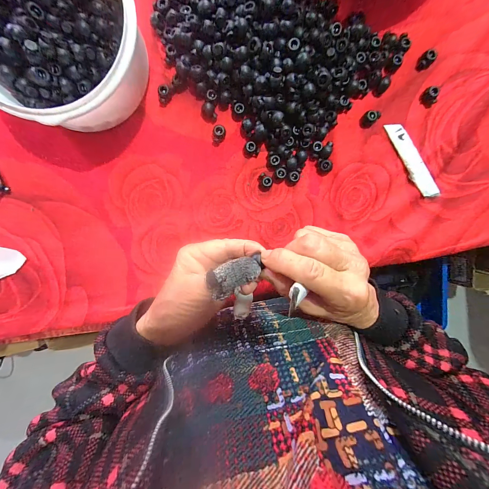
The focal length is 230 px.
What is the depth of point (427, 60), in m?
0.265
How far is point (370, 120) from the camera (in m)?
0.269
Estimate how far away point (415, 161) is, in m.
0.279
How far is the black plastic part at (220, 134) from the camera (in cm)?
27.9
